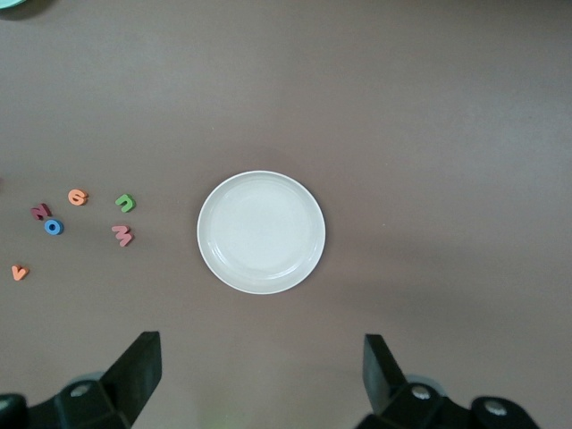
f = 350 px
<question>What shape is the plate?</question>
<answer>The plate is round.</answer>
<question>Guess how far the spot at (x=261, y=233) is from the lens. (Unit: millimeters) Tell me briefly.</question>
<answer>Estimated at 560 millimeters.</answer>
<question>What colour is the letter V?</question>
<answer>The letter V is orange.</answer>
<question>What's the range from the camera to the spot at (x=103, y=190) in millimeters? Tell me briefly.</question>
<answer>It's roughly 554 millimeters from the lens.</answer>
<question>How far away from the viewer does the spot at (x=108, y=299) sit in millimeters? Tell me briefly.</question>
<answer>593 millimeters.</answer>
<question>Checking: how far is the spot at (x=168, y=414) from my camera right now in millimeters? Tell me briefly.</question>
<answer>The spot at (x=168, y=414) sits about 638 millimeters away.</answer>
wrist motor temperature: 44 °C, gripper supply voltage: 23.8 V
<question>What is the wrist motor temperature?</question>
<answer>The wrist motor temperature is 44 °C.</answer>
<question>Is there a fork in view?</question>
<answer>No, there isn't.</answer>
